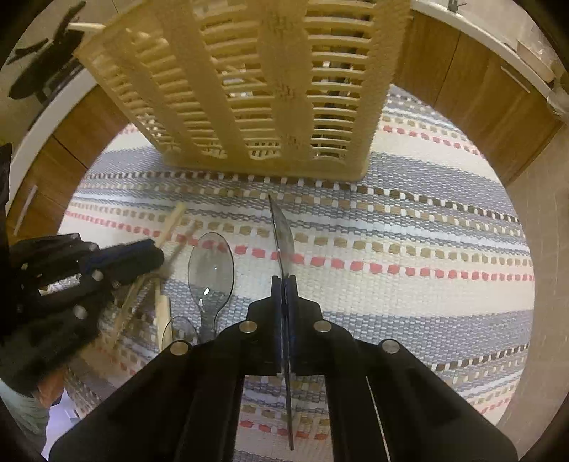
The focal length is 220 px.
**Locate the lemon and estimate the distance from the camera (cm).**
I can't tell, because I don't see any lemon.

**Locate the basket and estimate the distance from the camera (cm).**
(263, 82), 8.7 centimetres

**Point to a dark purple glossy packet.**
There isn't a dark purple glossy packet in this view.

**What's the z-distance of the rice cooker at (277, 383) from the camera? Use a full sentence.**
There isn't a rice cooker in this view.

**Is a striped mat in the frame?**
yes

